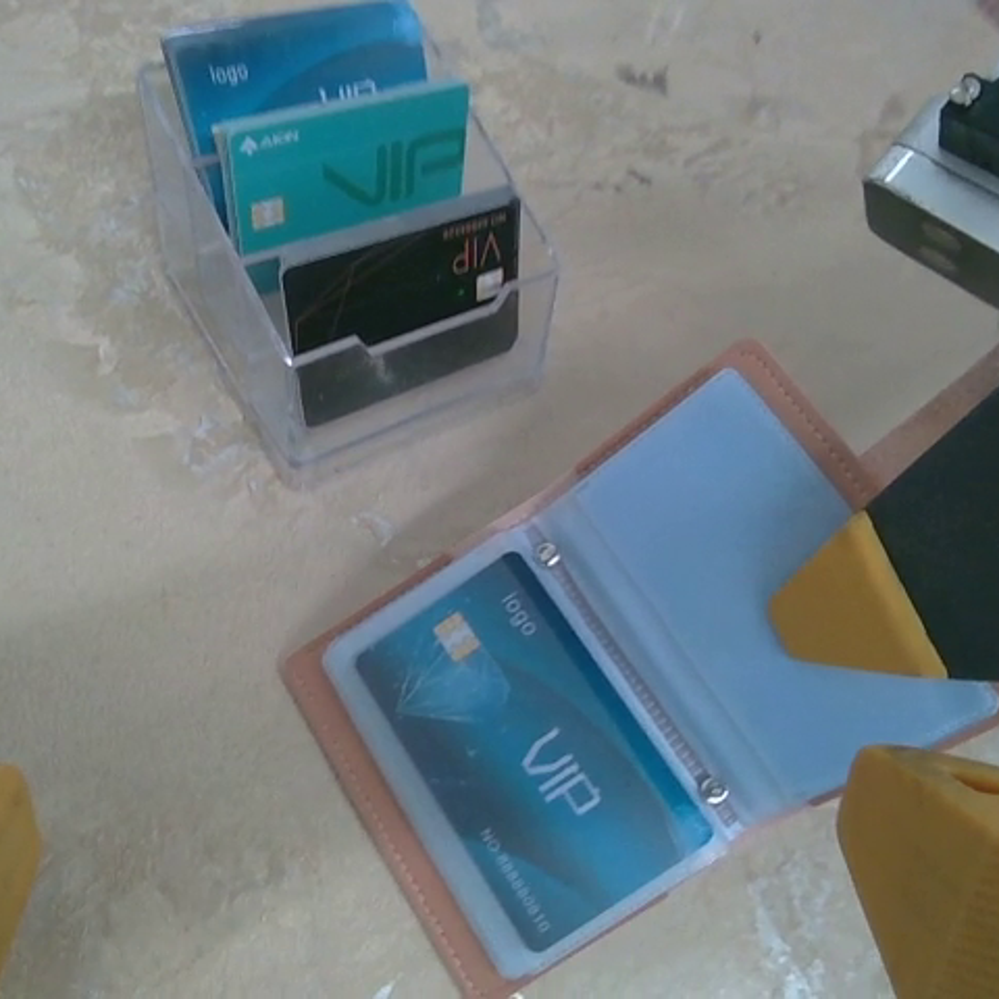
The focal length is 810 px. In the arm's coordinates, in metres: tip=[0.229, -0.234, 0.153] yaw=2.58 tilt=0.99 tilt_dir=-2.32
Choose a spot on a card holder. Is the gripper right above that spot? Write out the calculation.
Card holder: at (702, 544)
Going straight down, the gripper lands at: (285, 875)
Gap right in the image ≈ 0.087 m
Gap up in the image ≈ 0.071 m
Image right, in the arm's axes = (cos(yaw), sin(yaw)) = (cos(2.58), sin(2.58)) = (-0.846, 0.533)
Image up, in the arm's axes = (-sin(yaw), cos(yaw)) = (-0.533, -0.846)
Move = gap right × image right + gap up × image up = 0.087 × (-0.846, 0.533) + 0.071 × (-0.533, -0.846) = (-0.111, -0.014) m
New position = tip + move = (0.229, -0.234) + (-0.111, -0.014) = (0.118, -0.248) m
Distance to move = √((-0.111)² + (-0.014)²) = 0.112 m
Lined up (within 0.02 m)? 0.112 ≥ 0.02, so no
